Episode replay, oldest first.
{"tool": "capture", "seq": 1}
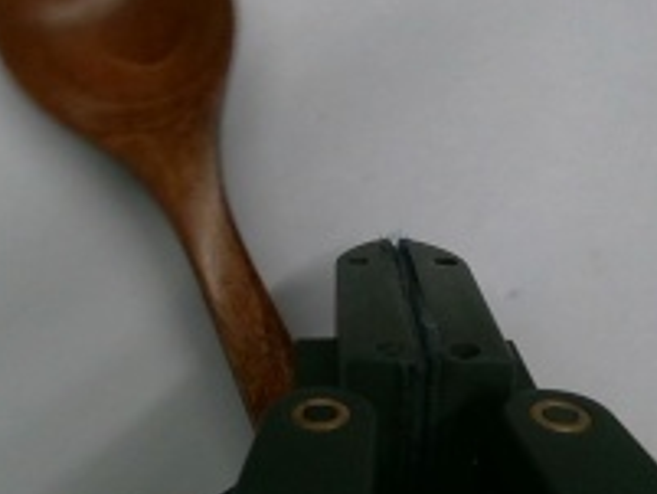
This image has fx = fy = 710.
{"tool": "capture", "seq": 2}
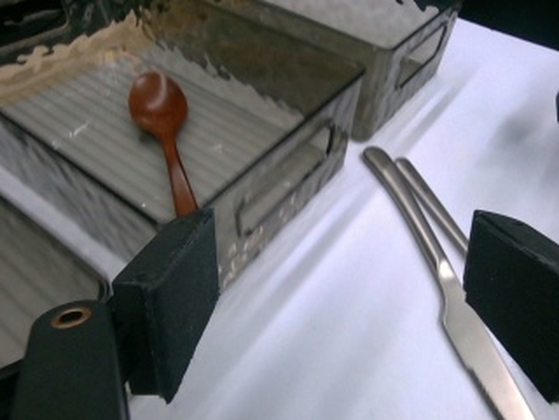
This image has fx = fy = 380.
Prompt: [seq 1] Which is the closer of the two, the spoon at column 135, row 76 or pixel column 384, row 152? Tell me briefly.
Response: The spoon at column 135, row 76 is nearer the lens.

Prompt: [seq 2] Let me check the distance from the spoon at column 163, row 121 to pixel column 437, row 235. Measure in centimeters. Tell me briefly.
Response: It comes to 20.6 cm.

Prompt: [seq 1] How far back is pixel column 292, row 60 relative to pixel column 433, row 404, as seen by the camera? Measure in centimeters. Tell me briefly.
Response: It's 5.6 cm farther away.

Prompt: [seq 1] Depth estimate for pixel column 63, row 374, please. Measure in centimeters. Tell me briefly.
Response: About 11.3 cm.

